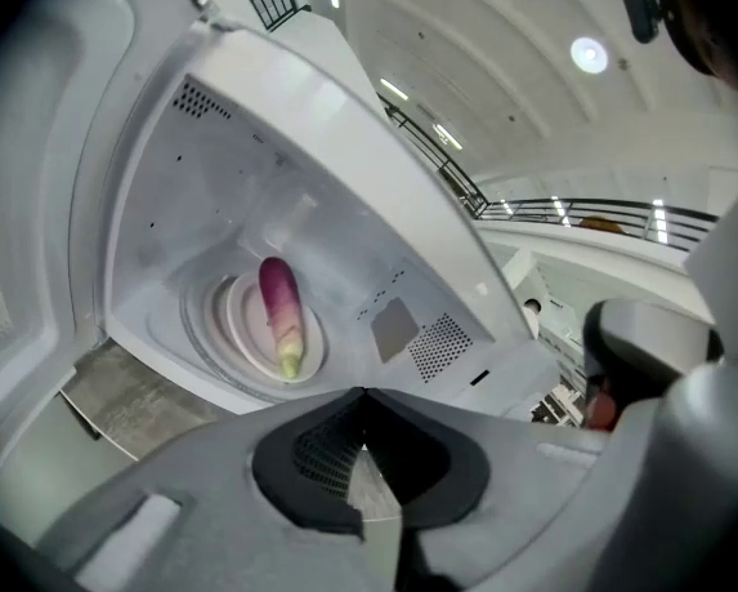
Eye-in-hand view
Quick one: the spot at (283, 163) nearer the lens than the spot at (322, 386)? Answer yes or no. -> no
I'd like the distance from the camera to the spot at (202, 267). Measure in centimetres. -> 21.0 cm, roughly.
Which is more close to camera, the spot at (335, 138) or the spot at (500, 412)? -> The spot at (335, 138), it seems.
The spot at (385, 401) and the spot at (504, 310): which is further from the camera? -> The spot at (504, 310) is further away.
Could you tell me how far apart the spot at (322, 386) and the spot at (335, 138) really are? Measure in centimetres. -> About 23.0 cm, straight-line.
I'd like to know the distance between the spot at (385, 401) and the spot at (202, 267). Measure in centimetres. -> I'd say 27.4 cm.
